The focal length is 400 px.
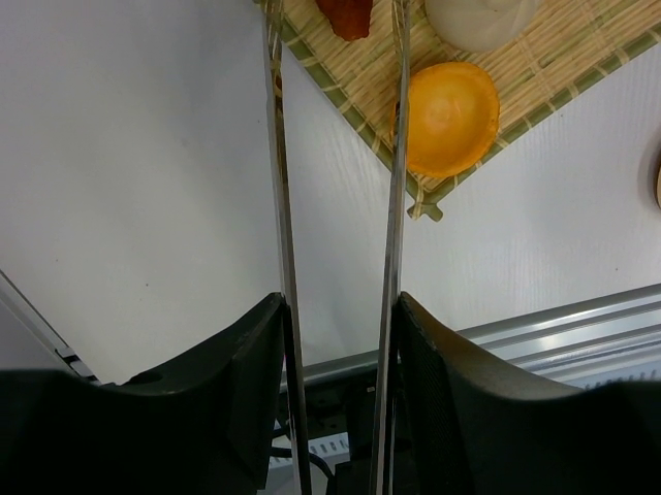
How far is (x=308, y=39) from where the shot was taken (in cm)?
22.2

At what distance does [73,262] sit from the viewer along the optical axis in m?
0.301

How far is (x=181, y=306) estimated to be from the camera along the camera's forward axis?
32.9cm

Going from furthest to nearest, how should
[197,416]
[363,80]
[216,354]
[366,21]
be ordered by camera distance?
[363,80] → [366,21] → [216,354] → [197,416]

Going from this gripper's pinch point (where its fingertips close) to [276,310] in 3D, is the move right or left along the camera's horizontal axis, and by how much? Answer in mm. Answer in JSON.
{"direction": "left", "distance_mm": 19}

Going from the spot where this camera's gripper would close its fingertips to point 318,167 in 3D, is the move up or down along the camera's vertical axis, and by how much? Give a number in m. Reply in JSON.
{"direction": "up", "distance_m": 0.073}

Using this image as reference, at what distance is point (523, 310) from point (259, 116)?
274 mm

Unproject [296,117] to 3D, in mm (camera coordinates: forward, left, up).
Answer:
(252, 24, 82)

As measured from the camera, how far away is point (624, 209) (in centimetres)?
30.3

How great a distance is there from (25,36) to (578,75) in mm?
319

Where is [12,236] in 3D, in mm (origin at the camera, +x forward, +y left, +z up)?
(287, 232, 8)

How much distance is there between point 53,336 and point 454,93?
36.7 centimetres

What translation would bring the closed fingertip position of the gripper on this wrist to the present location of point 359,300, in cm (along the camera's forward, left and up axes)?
(18.7, -1.9, -2.4)

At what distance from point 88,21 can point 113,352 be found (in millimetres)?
262

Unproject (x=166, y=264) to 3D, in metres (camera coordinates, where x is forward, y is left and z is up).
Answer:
(0.306, 0.129, -0.012)

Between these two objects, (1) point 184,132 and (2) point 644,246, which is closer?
(1) point 184,132

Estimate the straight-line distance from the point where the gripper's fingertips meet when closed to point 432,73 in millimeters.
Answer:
139

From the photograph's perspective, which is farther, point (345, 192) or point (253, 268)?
point (253, 268)

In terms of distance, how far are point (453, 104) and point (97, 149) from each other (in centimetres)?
22.1

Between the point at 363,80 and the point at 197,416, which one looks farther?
the point at 363,80

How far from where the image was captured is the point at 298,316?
1.113 feet

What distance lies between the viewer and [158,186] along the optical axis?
0.893 feet

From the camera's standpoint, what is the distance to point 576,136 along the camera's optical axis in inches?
10.61

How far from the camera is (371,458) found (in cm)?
31.3

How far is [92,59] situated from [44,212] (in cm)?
11.6

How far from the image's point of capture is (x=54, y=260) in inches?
11.78

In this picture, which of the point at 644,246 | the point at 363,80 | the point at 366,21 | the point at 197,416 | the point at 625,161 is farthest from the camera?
the point at 644,246
